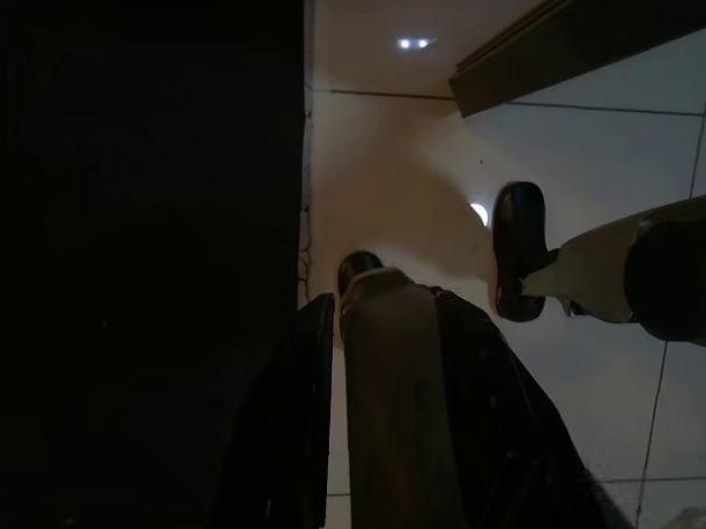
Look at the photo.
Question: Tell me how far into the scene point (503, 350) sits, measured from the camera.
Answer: In this image, the depth of point (503, 350) is roughly 8.5 cm.

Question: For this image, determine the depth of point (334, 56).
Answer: The estimated depth of point (334, 56) from the camera is 56.1 cm.

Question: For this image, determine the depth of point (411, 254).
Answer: From where the picture was taken, point (411, 254) is about 61.8 cm away.

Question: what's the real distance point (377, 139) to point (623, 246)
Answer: The direct distance between point (377, 139) and point (623, 246) works out to 32.4 cm.

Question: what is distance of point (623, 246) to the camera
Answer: In this image, the depth of point (623, 246) is roughly 35.7 cm.

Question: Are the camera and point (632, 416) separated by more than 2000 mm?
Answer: no

